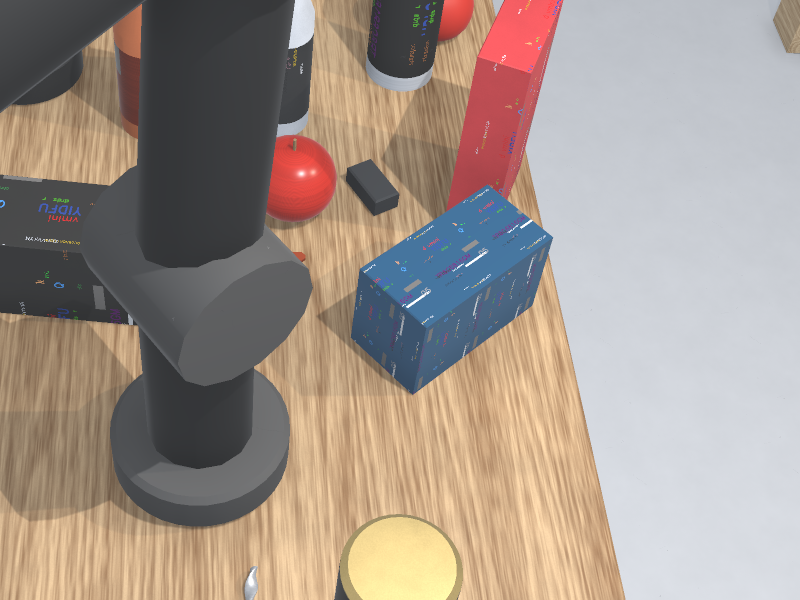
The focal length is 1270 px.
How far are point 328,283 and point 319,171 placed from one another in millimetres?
83

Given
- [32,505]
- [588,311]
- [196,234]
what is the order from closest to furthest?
[196,234] < [32,505] < [588,311]

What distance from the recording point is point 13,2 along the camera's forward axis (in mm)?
459

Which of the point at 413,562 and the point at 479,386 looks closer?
the point at 413,562

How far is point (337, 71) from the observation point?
108.9cm

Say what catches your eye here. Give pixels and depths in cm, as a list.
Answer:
- block (372,187): 98.5 cm

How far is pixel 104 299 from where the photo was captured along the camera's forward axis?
87.9cm

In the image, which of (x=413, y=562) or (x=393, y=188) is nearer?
(x=413, y=562)

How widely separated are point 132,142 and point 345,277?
21.2 cm

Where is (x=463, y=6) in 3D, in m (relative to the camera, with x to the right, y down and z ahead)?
(0.054, -0.251, 1.089)

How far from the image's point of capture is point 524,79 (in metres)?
0.853

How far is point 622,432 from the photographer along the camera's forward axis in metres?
2.001

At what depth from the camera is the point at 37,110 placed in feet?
3.353

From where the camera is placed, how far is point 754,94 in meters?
2.538

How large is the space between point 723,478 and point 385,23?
46.39 inches

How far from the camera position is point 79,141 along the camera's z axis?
100.6 centimetres

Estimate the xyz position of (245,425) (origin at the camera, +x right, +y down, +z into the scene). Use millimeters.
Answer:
(-96, 78, 791)

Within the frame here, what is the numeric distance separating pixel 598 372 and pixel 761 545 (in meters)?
0.370
